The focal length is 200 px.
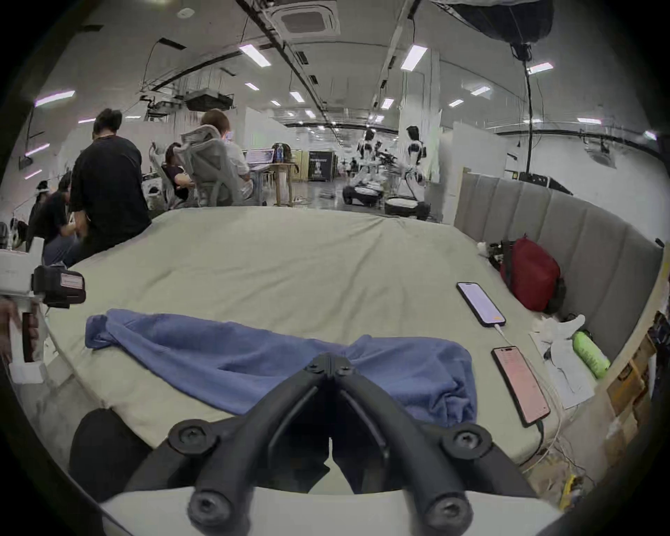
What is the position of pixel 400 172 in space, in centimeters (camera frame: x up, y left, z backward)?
(155.2, -106.0, -286.2)

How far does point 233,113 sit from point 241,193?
6363 millimetres

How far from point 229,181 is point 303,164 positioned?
595.0 centimetres

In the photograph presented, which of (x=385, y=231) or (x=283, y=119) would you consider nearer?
(x=385, y=231)

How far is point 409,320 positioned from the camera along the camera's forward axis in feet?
1.135

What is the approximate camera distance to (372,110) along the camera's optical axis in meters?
5.483

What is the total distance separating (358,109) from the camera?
18.484 feet

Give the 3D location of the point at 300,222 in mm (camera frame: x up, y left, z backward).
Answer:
(196, 149, -826)

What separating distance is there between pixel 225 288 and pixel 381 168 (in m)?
3.766

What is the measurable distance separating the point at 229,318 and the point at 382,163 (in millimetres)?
3649

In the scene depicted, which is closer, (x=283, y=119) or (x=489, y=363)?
(x=489, y=363)

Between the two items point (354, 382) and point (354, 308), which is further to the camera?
point (354, 308)

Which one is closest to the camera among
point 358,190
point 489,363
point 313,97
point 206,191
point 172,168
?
point 489,363

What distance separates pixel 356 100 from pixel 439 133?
456.0 cm

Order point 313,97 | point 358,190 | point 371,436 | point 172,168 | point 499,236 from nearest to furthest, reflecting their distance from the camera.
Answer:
point 371,436 < point 499,236 < point 172,168 < point 358,190 < point 313,97

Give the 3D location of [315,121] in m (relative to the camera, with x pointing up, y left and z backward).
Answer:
(5.355, 0.702, -5.983)

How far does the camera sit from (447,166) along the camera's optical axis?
8.468 feet

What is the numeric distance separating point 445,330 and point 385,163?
335.4 centimetres

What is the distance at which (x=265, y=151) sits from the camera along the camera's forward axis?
6.370 ft

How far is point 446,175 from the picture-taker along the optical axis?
2594mm

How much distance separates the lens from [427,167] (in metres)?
2.885

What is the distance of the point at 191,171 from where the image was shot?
3.255 ft

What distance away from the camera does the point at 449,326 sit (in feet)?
1.089
